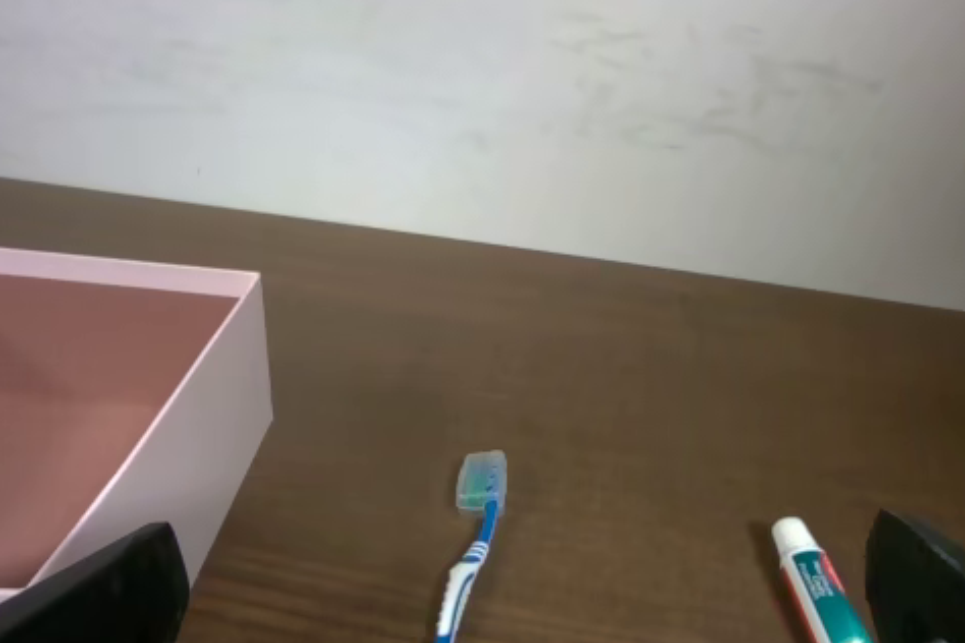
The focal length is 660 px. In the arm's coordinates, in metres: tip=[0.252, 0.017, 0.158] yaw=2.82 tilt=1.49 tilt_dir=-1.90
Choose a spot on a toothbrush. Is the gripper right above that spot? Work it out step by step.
Toothbrush: at (481, 479)
Spot straight below the gripper: below the image
Offset right in the image ≈ 0.004 m
Offset up in the image ≈ 0.187 m
Image right, in the arm's axes = (cos(yaw), sin(yaw)) = (cos(2.82), sin(2.82)) = (-0.949, 0.316)
Image up, in the arm's axes = (-sin(yaw), cos(yaw)) = (-0.316, -0.949)
Move = offset right * image right + offset up * image up = 0.004 * (-0.949, 0.316) + 0.187 * (-0.316, -0.949) = (-0.063, -0.176) m
New position = tip + move = (0.252, 0.017) + (-0.063, -0.176) = (0.189, -0.159) m
Distance to move = sqrt((-0.063)^2 + (-0.176)^2) = 0.187 m
Lined up (within 0.02 m)? 0.187 >= 0.02, so no
